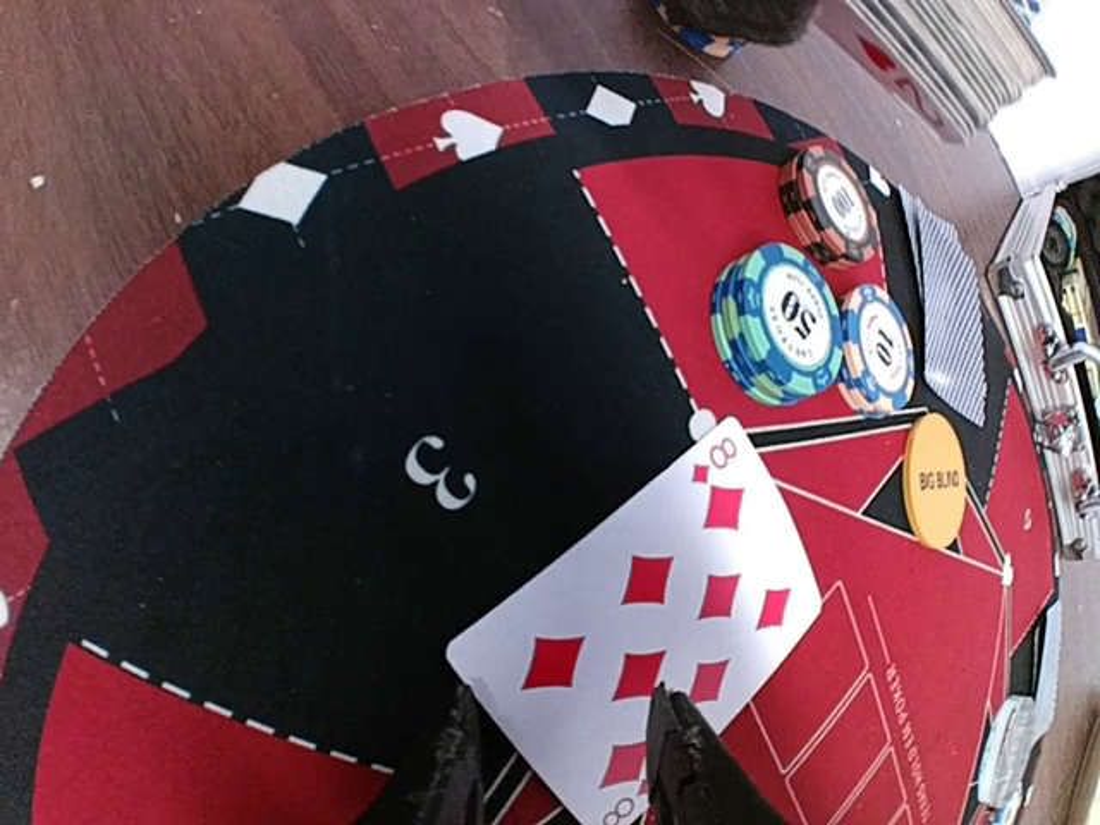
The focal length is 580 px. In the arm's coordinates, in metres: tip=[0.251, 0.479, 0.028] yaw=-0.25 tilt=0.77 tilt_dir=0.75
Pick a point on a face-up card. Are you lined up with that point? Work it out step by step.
Face-up card: pixel (690, 593)
Spot straight below the gripper: (543, 705)
Gap right in the picture ≈ 0.036 m
Gap up in the picture ≈ 0.018 m
Picture right, in the arm's axes = (cos(yaw), sin(yaw)) = (cos(-0.25), sin(-0.25)) = (0.969, -0.247)
Picture up, in the arm's axes = (-sin(yaw), cos(yaw)) = (0.247, 0.969)
Move = gap right * picture right + gap up * picture up = 0.036 * (0.969, -0.247) + 0.018 * (0.247, 0.969) = (0.039, 0.009) m
Goal = tip + move = (0.251, 0.479) + (0.039, 0.009) = (0.290, 0.488) m
Length of the move = sqrt(0.039^2 + 0.009^2) = 0.040 m
Lined up (within 0.02 m)? 0.040 >= 0.02, so no
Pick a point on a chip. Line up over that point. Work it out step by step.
Chip: pixel (827, 207)
Spot straight below the gripper: (543, 705)
Gap right in the picture ≈ 0.089 m
Gap up in the picture ≈ 0.123 m
Picture right, in the arm's axes = (cos(yaw), sin(yaw)) = (cos(-0.25), sin(-0.25)) = (0.969, -0.247)
Picture up, in the arm's axes = (-sin(yaw), cos(yaw)) = (0.247, 0.969)
Move = gap right * picture right + gap up * picture up = 0.089 * (0.969, -0.247) + 0.123 * (0.247, 0.969) = (0.117, 0.097) m
Goal = tip + move = (0.251, 0.479) + (0.117, 0.097) = (0.368, 0.576) m
Length of the move = sqrt(0.117^2 + 0.097^2) = 0.152 m
Lined up to begin with (within 0.02 m)? 0.152 >= 0.02, so no
